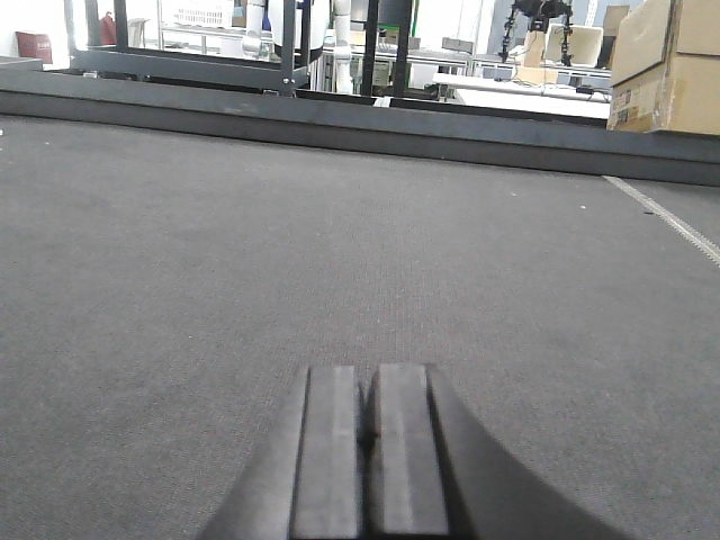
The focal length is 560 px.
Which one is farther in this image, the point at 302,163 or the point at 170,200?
the point at 302,163

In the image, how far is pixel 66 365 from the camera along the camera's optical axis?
357mm

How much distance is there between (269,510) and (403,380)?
3.8 cm

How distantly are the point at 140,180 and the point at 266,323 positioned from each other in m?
0.381

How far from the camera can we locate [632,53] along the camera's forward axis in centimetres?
102.4

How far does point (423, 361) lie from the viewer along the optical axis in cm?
39.6

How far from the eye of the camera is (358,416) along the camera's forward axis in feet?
0.306

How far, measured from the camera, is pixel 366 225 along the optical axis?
0.644m

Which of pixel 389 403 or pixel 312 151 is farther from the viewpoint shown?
pixel 312 151

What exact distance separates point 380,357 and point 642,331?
0.755 feet

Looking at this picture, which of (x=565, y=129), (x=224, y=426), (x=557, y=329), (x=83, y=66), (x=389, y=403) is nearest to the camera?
(x=389, y=403)

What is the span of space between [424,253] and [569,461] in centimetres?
29.2

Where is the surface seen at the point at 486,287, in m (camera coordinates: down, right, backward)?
(0.033, 0.118, -0.516)

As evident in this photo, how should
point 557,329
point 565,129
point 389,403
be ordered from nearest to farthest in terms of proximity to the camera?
point 389,403, point 557,329, point 565,129

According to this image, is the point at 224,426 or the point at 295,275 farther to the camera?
the point at 295,275

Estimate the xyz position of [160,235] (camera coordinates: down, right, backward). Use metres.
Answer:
(-0.016, -0.201, -0.562)

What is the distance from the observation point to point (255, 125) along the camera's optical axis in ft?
3.229

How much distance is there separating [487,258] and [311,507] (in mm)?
526

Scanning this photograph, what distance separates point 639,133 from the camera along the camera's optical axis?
921 millimetres

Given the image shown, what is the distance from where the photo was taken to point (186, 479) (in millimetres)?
279

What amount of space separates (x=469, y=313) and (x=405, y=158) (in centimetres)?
55.0

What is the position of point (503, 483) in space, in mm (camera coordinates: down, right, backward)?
(32, 20, -77)

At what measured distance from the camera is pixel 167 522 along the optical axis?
25.5cm
